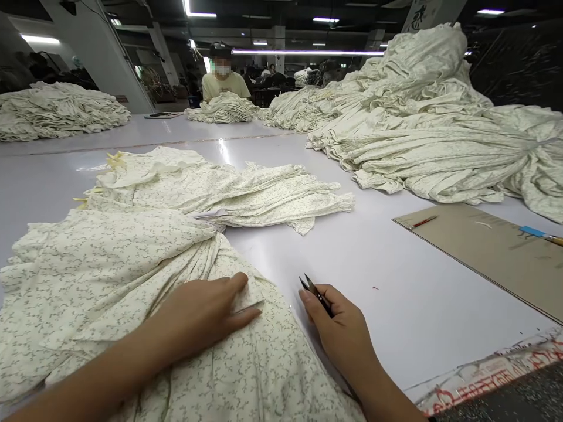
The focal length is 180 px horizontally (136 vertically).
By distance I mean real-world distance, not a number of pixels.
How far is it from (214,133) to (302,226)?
55.42 inches

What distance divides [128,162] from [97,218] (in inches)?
5.84

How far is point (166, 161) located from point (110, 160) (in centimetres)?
8.4

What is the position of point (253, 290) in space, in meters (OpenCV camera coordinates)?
(-0.039, 0.150, 0.257)

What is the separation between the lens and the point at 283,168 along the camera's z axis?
51.0 cm

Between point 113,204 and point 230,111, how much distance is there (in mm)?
1308

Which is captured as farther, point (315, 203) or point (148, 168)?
point (315, 203)

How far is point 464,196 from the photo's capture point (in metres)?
0.505

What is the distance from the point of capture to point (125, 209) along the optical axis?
10.83 inches

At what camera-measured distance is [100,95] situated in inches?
44.29

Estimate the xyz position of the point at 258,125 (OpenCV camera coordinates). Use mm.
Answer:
(-175, -875, 1410)

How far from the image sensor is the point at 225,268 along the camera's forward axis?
27.6 centimetres

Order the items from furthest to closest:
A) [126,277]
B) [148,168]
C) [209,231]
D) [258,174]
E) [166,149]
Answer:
[258,174] > [166,149] > [148,168] > [209,231] > [126,277]

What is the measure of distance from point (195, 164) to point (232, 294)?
32.2 centimetres

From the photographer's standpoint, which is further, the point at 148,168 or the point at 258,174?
the point at 258,174

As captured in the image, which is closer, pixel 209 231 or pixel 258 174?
pixel 209 231

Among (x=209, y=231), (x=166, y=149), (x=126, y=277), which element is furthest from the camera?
(x=166, y=149)

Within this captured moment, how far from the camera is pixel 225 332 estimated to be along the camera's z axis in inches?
7.61

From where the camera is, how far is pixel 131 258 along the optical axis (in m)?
0.211

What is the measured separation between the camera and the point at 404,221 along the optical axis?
43.9 cm

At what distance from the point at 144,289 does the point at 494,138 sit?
83.9 centimetres

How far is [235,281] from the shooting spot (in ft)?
0.715

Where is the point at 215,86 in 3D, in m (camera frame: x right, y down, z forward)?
(-0.583, -1.457, 1.585)
